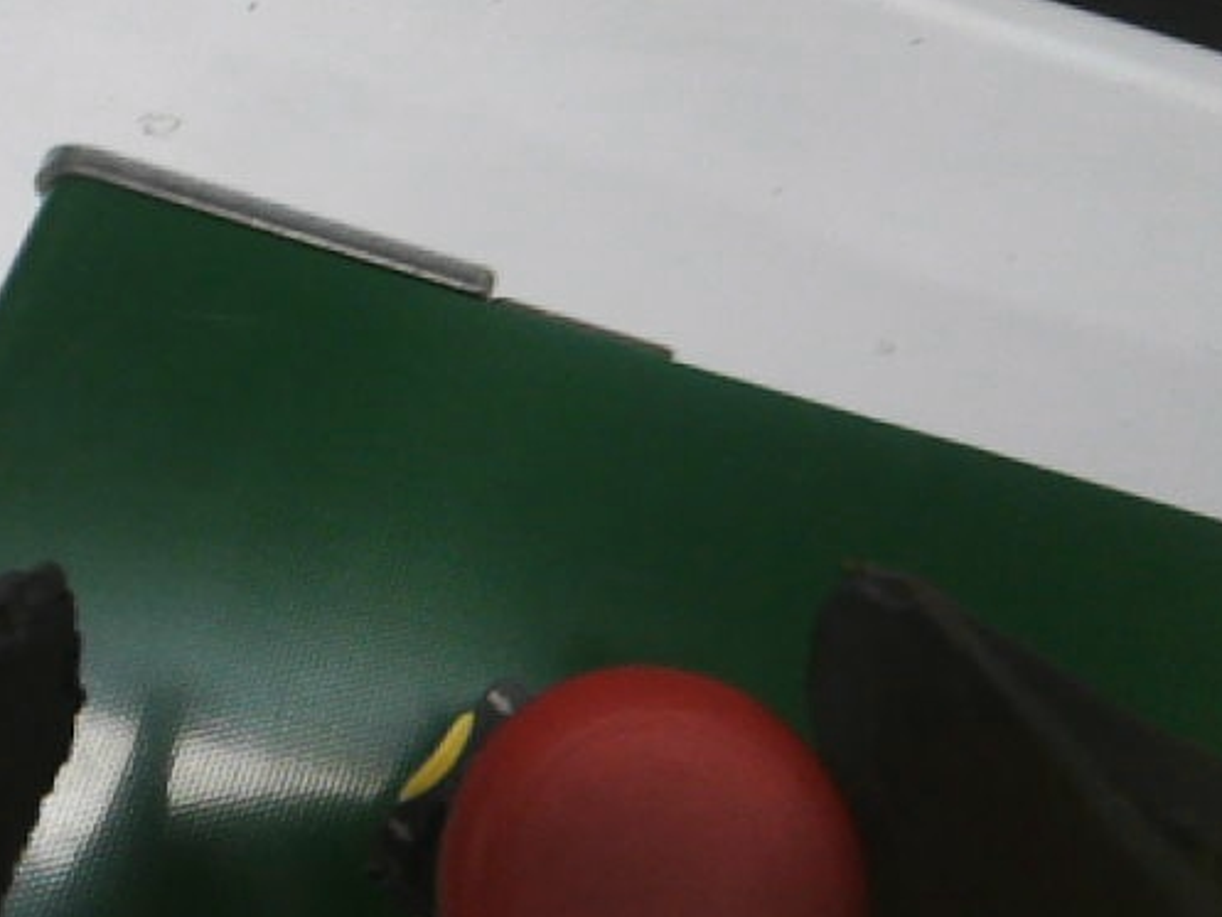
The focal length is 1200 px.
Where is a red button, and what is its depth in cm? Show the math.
Location: (652, 859)
Opposite edges: (443, 843), (856, 843)
Apparent size = 856 - 443 = 413 px
Real size ≈ 3.4 cm
Depth = focal length · real size / apparent size = 1200 · 3.4 / 413 = 9.9 cm
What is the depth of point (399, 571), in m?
0.184
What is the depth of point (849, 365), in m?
0.281
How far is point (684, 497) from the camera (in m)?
0.193
